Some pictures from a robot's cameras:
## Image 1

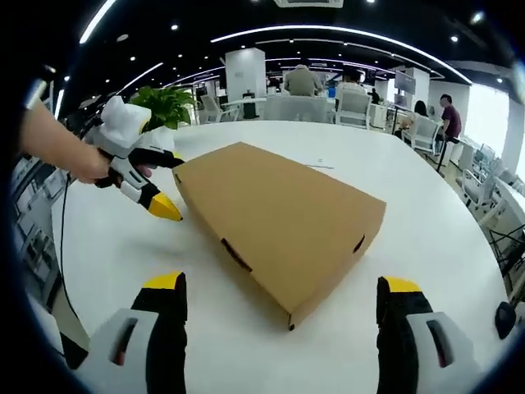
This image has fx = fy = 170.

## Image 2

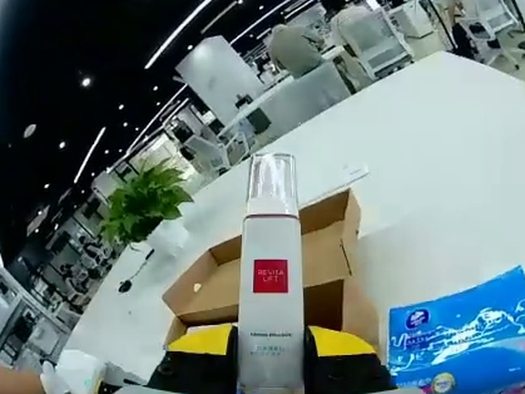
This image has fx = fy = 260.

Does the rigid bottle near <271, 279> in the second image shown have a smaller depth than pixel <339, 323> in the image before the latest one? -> yep
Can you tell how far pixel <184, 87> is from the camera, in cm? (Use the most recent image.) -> roughly 577.0cm
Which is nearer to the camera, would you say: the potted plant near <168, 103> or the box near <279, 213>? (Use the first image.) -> the box
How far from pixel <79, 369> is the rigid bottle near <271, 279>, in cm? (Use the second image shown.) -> roughly 28.6cm
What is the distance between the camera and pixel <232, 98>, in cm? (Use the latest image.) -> roughly 550.0cm
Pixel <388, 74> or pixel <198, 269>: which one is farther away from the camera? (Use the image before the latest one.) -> pixel <388, 74>
